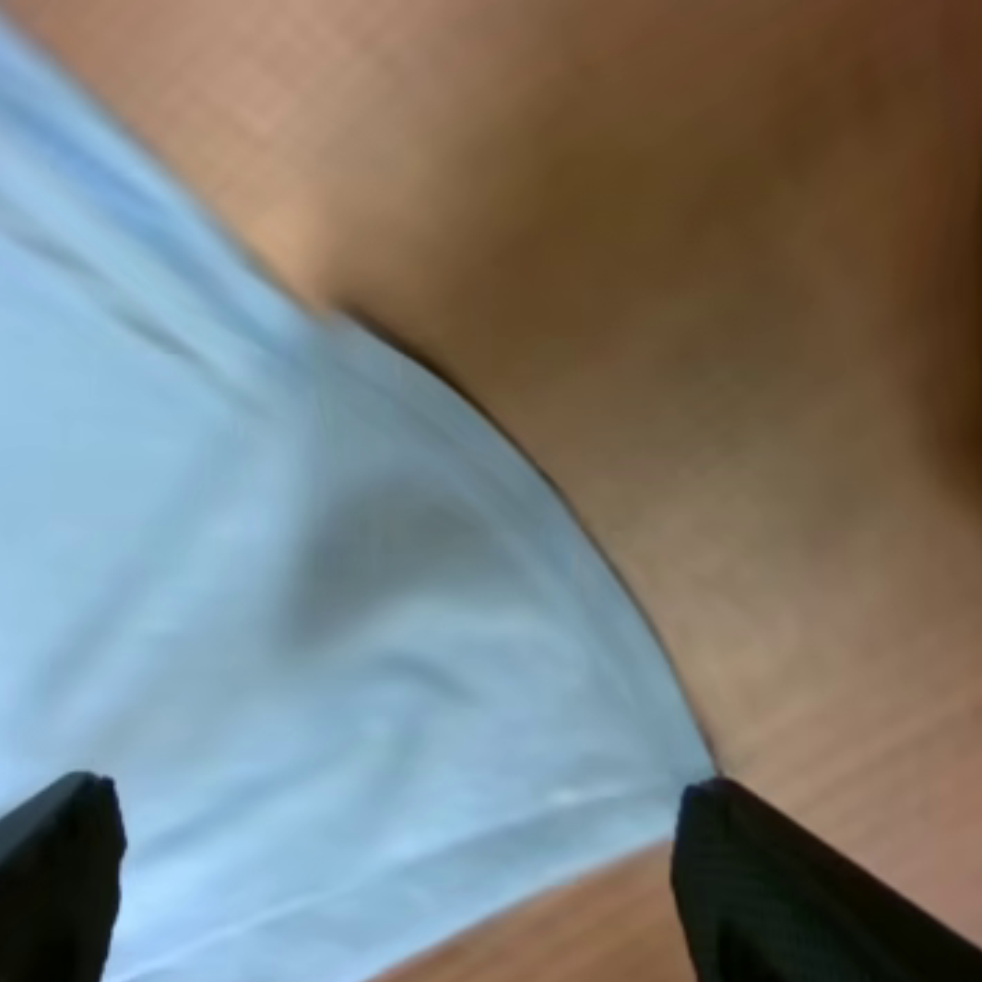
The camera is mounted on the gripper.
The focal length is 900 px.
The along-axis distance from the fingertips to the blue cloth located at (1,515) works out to 0.115 meters.
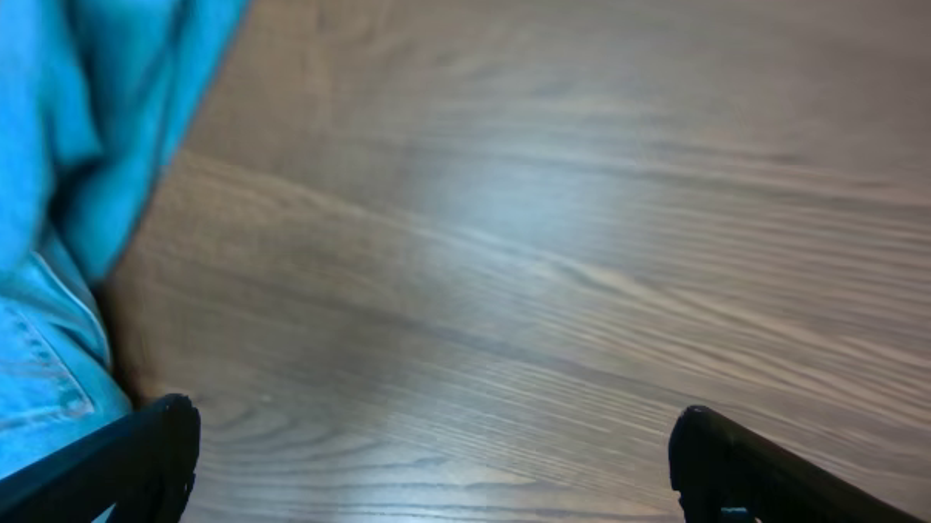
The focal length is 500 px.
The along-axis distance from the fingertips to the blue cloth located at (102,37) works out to 0.261 meters.
